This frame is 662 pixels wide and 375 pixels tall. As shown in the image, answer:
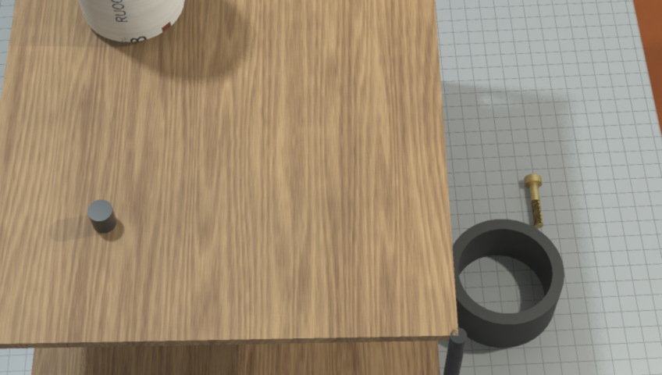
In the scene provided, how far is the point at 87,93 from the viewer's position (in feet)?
2.533

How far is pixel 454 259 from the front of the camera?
98.7cm

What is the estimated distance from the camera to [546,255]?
990 millimetres

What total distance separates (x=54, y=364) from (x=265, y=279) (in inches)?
8.37

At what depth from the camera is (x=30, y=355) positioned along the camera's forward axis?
1.004 m

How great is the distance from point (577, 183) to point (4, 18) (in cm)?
56.9

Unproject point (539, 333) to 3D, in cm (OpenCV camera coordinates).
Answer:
(17.1, 12.0, 99.9)

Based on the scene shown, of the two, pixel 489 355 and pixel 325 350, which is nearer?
pixel 325 350

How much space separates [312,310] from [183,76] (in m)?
0.185

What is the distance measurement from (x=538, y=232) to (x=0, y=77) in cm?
52.3

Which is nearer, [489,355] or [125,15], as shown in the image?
[125,15]

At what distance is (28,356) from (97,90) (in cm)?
32.2

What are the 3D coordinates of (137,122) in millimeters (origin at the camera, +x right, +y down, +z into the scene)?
(-122, -41, 760)

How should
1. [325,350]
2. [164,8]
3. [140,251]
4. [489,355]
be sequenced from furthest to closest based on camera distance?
[489,355], [325,350], [164,8], [140,251]

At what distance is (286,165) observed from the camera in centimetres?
74.3

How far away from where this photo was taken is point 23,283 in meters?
0.706

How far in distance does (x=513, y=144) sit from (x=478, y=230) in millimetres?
129

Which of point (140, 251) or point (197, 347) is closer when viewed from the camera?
point (140, 251)

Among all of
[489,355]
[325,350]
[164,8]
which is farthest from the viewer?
[489,355]

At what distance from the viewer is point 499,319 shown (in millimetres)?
960

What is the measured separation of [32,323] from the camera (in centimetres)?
69.3

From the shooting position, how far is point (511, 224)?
1002 mm

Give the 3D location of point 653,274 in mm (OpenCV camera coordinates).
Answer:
(273, 74, 1030)
